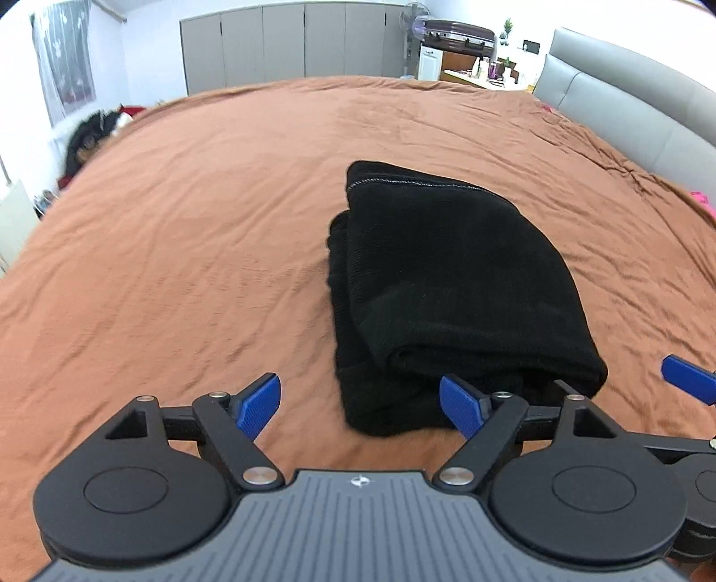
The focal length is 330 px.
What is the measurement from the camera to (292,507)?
54 millimetres

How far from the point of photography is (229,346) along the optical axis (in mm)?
285

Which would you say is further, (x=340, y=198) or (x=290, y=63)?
(x=290, y=63)

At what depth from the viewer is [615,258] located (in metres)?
0.41

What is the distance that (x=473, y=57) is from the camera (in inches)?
67.18

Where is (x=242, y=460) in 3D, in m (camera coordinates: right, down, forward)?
(-0.026, 0.037, 0.066)

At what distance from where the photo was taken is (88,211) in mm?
462

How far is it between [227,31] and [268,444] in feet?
11.17

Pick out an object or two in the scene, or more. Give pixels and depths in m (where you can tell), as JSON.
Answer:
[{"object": "brown bedspread", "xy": [202, 224], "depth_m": 0.433}, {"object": "black pants", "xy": [448, 287]}]

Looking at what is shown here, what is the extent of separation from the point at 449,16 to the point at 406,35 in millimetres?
542

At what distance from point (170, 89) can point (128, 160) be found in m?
2.74

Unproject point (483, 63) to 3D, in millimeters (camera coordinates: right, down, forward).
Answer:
(768, -1437, 1581)

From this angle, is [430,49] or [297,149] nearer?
[297,149]

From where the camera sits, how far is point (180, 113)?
2.773 ft

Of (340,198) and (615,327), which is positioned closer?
(615,327)

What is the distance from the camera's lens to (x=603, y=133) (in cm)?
95.6

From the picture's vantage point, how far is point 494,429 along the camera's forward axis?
3.06 inches

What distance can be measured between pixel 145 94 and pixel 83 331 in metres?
3.36
